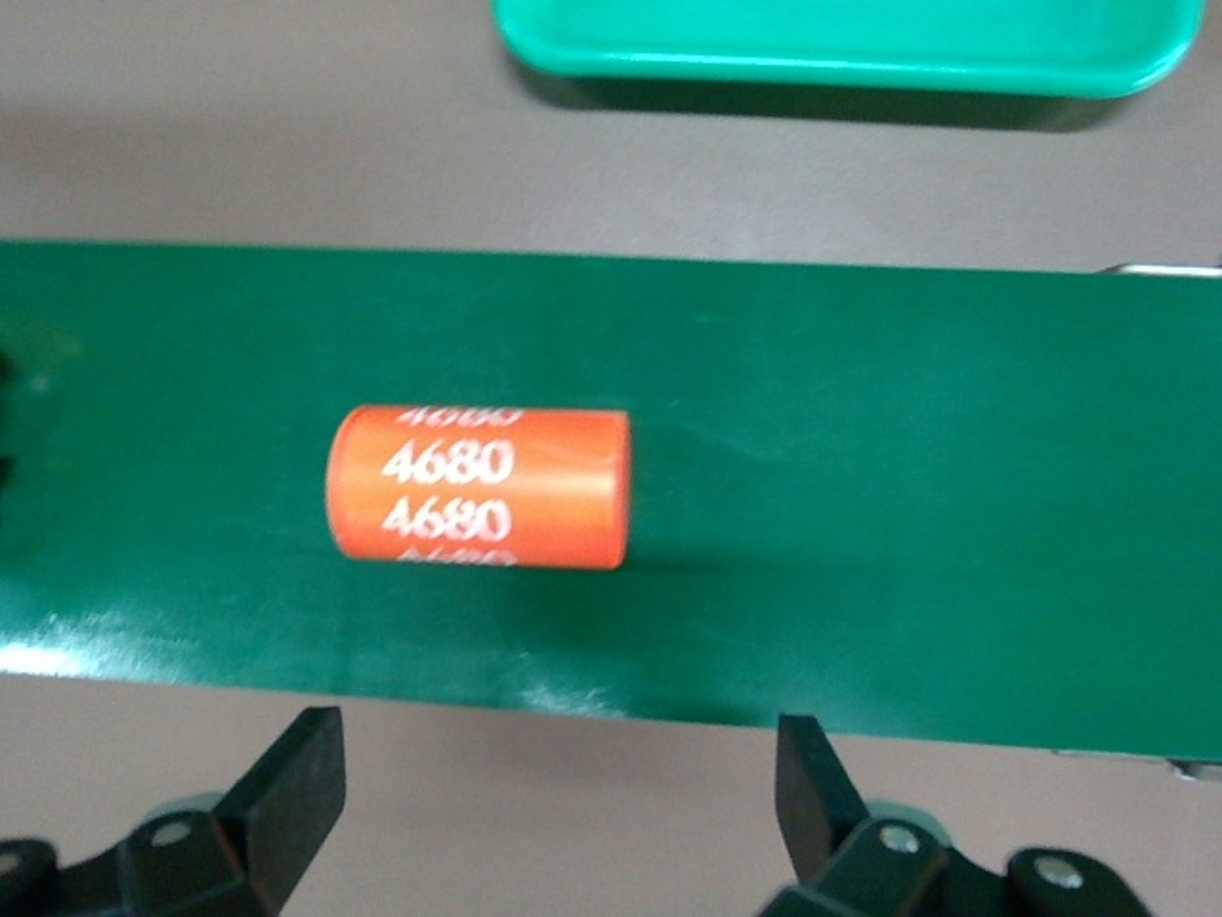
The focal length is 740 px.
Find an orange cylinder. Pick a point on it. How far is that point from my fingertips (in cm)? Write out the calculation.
Where the fingertips would meet: at (567, 731), depth ≈ 16.4 cm
Orange cylinder: at (480, 490), depth ≈ 9.7 cm
Ahead = object depth − fingertip depth = 9.7 − 16.4 = -6.7 cm
Right of the fingertips ≈ -0.7 cm
Down from the fingertips ≈ -5.6 cm
Straight-line distance = √(ahead² + right² + down²) = √((-6.7)² + (-0.7)² + (-5.6)²) = 8.8 cm
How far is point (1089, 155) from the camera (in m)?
0.29
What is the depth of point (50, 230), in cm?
32.0
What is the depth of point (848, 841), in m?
0.11
